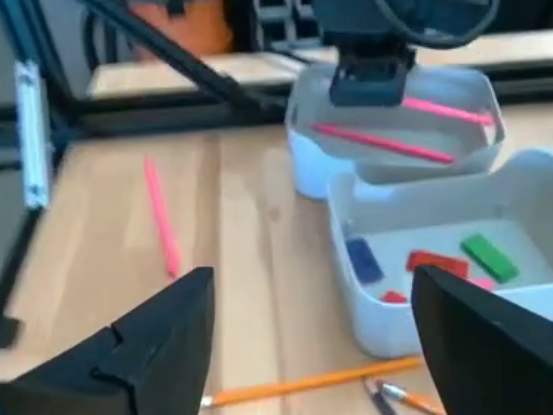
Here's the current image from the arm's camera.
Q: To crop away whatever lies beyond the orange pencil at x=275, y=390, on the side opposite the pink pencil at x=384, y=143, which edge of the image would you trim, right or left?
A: Left
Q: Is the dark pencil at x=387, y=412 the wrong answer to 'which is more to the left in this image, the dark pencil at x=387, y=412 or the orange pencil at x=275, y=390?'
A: Yes
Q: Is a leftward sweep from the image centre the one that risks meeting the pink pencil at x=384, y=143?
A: No
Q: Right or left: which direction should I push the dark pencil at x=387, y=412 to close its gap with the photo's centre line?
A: Left
